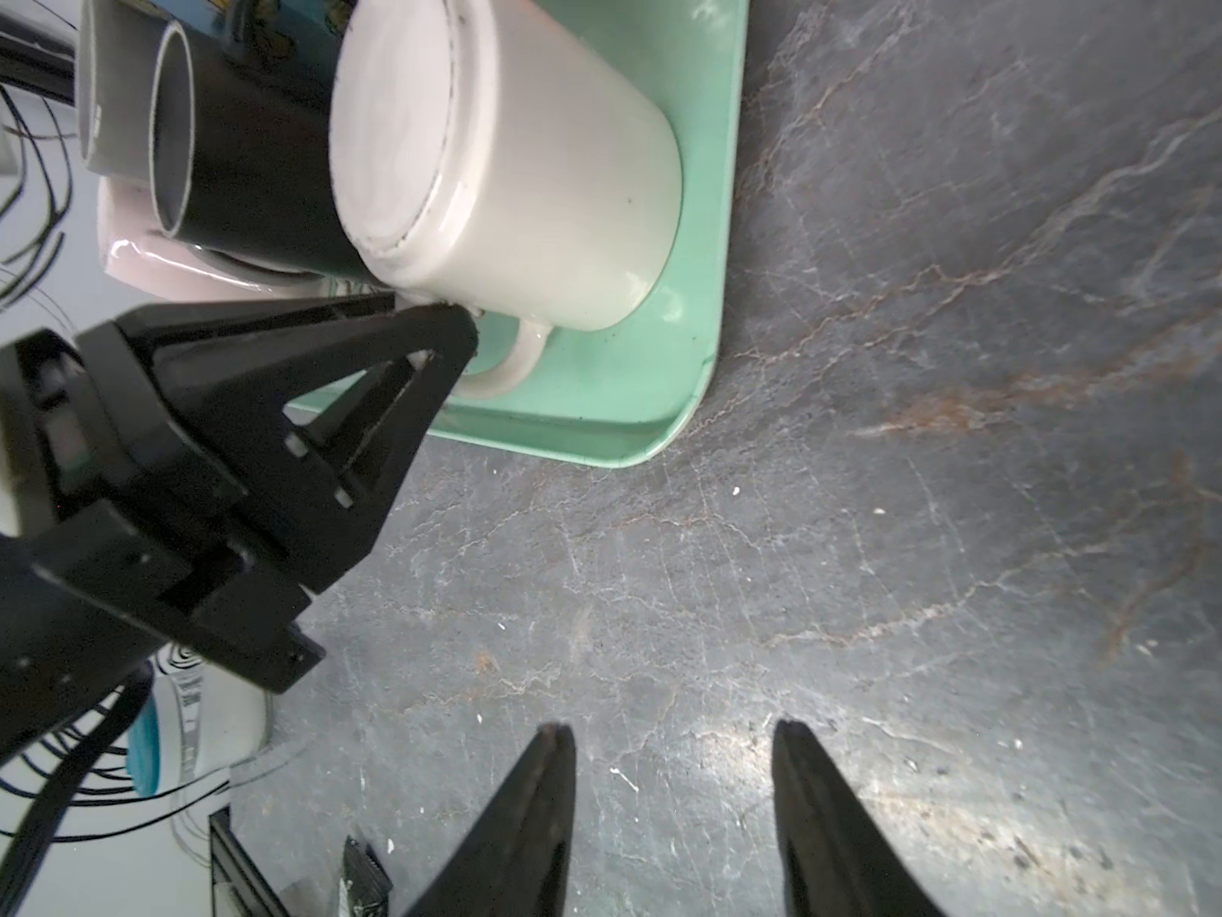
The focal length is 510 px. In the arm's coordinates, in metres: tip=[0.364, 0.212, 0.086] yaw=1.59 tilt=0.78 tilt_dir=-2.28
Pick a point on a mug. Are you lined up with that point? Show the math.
Mug: pixel (508, 183)
Going straight down, the gripper lands at: (827, 641)
Error right in the image ≈ -0.055 m
Error up in the image ≈ 0.117 m
Image right, in the arm's axes = (cos(yaw), sin(yaw)) = (cos(1.59), sin(1.59)) = (-0.019, 1.000)
Image up, in the arm's axes = (-sin(yaw), cos(yaw)) = (-1.000, -0.019)
Move = error right × image right + error up × image up = -0.055 × (-0.019, 1.000) + 0.117 × (-1.000, -0.019) = (-0.116, -0.057) m
Target = tip + move = (0.364, 0.212) + (-0.116, -0.057) = (0.248, 0.155) m
Length of the move = √((-0.116)² + (-0.057)²) = 0.129 m
Lined up (within 0.02 m)? 0.129 ≥ 0.02, so no
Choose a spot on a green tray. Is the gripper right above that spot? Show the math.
Green tray: pixel (615, 387)
Going straight down, the gripper lands at: (827, 641)
Error right in the image ≈ -0.081 m
Error up in the image ≈ 0.079 m
Image right, in the arm's axes = (cos(yaw), sin(yaw)) = (cos(1.59), sin(1.59)) = (-0.019, 1.000)
Image up, in the arm's axes = (-sin(yaw), cos(yaw)) = (-1.000, -0.019)
Move = error right × image right + error up × image up = -0.081 × (-0.019, 1.000) + 0.079 × (-1.000, -0.019) = (-0.077, -0.083) m
Target = tip + move = (0.364, 0.212) + (-0.077, -0.083) = (0.287, 0.129) m
Length of the move = √((-0.077)² + (-0.083)²) = 0.113 m
Lined up (within 0.02 m)? 0.113 ≥ 0.02, so no
